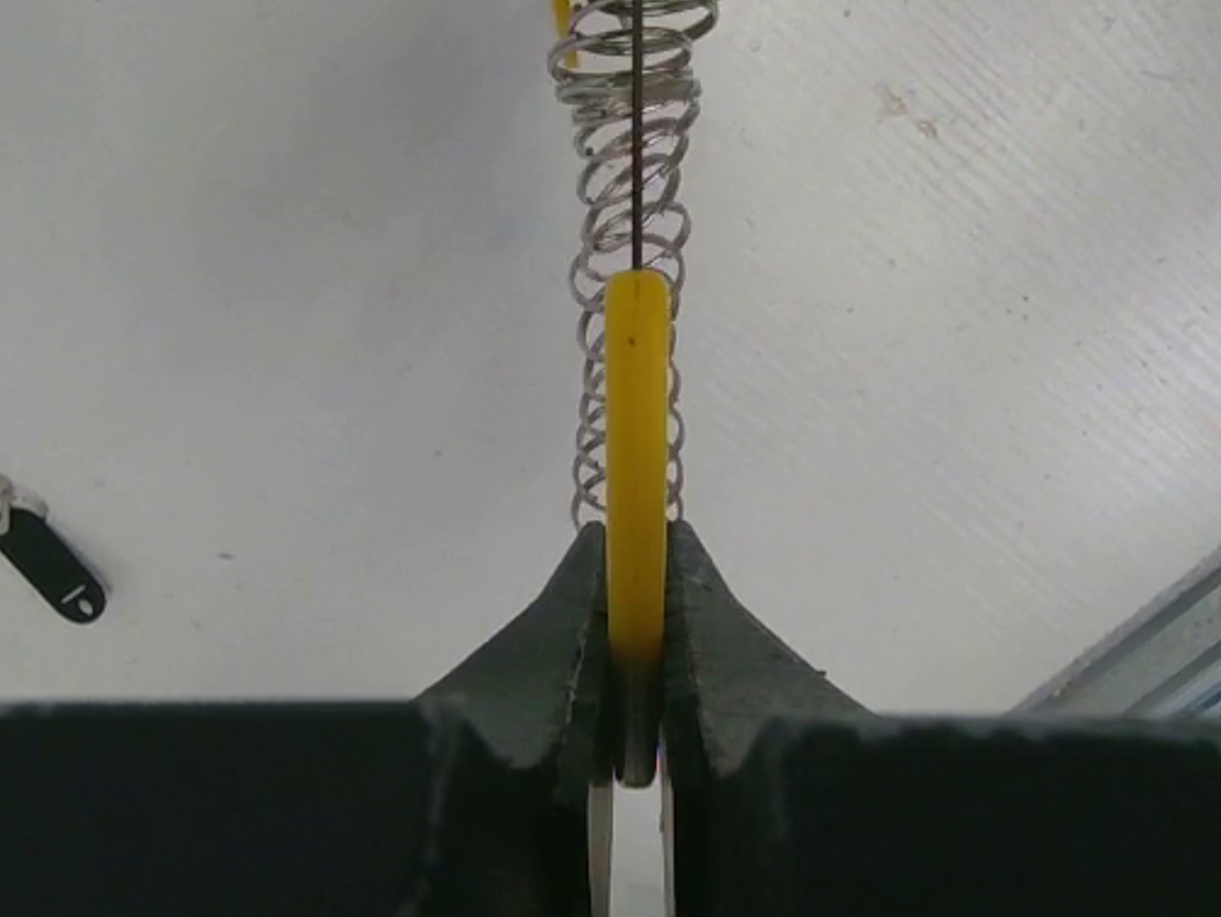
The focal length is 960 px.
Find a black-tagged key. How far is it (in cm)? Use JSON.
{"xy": [42, 555], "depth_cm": 33.0}
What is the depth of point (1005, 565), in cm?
34.2
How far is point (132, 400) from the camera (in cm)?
31.0
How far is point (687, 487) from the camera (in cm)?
32.6
